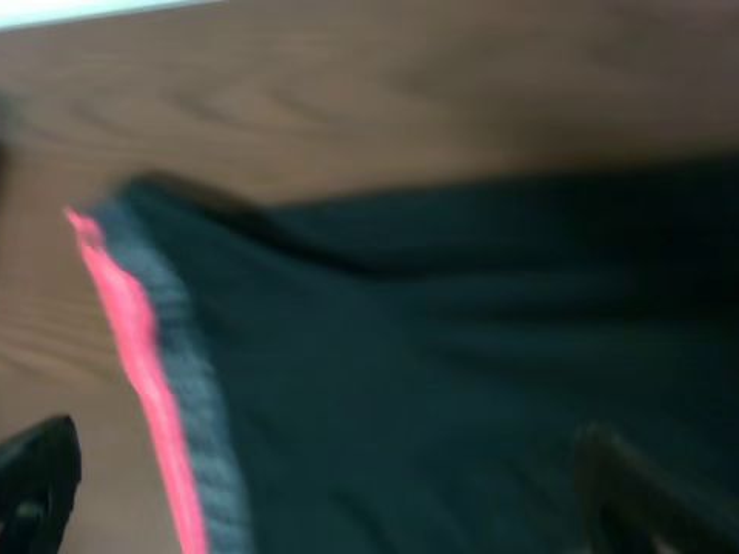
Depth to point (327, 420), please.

About 34.7 cm.

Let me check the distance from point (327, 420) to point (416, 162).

About 19.8 cm.

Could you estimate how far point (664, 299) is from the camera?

About 32.8 cm.

